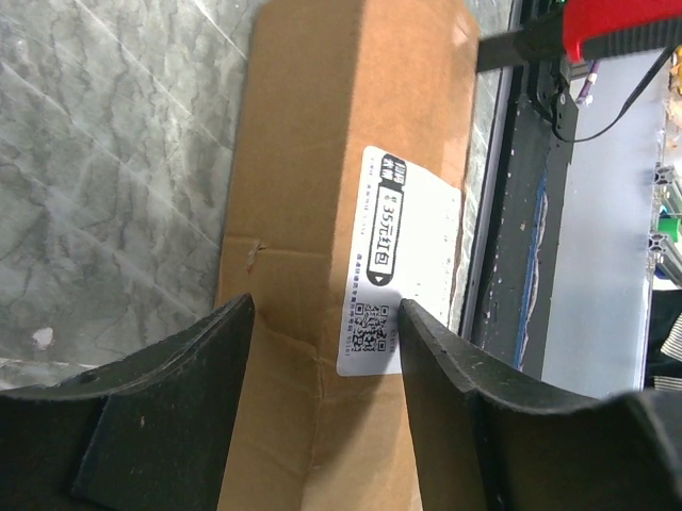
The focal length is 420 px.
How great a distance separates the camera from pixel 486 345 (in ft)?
1.117

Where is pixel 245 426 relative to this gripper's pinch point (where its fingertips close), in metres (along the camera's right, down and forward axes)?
(-0.028, 0.043, 0.002)

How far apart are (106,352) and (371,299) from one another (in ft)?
0.331

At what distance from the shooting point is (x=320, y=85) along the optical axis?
143 mm

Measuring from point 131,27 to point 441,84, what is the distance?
0.394ft

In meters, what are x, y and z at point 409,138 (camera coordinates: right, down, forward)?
(0.025, -0.043, 0.148)

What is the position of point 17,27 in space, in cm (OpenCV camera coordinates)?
(-10.4, -7.5, 13.4)

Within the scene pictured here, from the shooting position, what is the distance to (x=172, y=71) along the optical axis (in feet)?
0.546

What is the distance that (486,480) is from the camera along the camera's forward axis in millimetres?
63

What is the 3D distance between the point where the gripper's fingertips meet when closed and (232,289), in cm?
4.2

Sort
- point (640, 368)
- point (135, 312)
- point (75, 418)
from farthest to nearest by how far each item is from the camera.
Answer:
1. point (640, 368)
2. point (135, 312)
3. point (75, 418)

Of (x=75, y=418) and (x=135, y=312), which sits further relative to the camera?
(x=135, y=312)

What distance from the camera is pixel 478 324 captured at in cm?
33.6

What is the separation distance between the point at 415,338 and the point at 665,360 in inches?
36.58

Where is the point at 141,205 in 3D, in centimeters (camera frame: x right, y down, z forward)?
(-7.7, -2.0, 16.0)

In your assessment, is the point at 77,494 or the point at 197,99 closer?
the point at 77,494

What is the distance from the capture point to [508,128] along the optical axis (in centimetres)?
36.1

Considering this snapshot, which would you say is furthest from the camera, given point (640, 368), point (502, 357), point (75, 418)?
point (640, 368)

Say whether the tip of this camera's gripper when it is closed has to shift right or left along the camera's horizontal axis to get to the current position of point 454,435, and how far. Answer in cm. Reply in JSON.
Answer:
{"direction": "right", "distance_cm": 2.7}

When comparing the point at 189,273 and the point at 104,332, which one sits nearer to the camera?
the point at 104,332

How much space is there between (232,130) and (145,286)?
0.254ft

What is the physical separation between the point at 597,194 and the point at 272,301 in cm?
51.2

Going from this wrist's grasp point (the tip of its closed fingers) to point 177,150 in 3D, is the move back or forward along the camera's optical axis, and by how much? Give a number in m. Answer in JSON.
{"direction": "forward", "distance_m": 0.020}

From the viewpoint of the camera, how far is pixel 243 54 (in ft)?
0.614

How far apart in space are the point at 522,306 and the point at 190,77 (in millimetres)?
330

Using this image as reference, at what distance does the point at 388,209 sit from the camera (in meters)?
0.142

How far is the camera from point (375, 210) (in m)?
0.138
